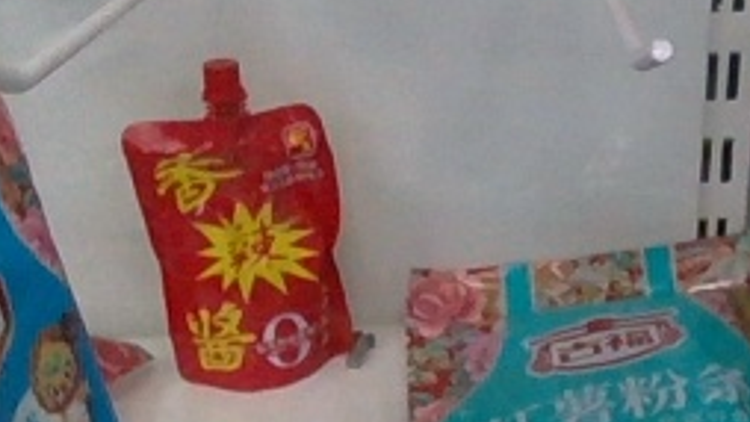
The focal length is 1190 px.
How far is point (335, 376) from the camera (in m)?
0.645
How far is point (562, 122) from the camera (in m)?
0.641
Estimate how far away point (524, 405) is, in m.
0.562
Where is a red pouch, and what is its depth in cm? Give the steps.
Position in the image: (237, 190)
Opposite edges: (156, 245), (337, 201)
Size in pixels = sqrt((337 - 156)**2 + (245 - 201)**2) = 186 px
True size ~ 9.2 cm
Depth = focal length * true size / size in pixels = 1190 * 9.2 / 186 = 58.9 cm
